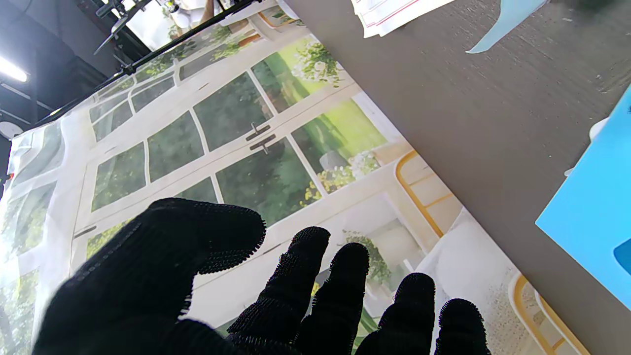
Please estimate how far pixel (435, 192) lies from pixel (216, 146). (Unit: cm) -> approx 53.3 cm
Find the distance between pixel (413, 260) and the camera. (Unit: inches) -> Pixel (413, 260) sits about 18.6 in away.
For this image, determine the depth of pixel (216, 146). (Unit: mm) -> The depth is 706 mm.
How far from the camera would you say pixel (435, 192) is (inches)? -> 20.5 in.
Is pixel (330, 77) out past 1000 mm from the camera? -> no
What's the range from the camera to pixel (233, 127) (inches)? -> It's 28.2 in away.
